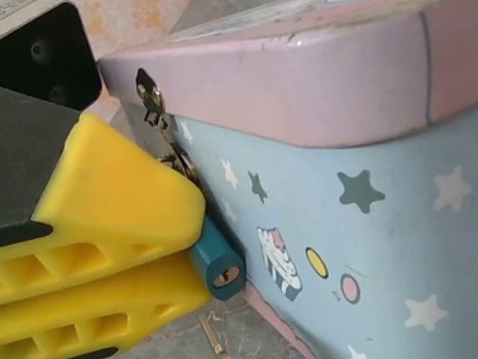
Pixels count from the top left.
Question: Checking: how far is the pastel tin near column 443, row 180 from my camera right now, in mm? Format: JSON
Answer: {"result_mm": 67}

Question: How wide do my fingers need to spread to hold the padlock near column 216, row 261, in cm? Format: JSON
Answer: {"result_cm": 1.1}

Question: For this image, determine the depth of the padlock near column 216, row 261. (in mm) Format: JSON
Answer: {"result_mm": 122}

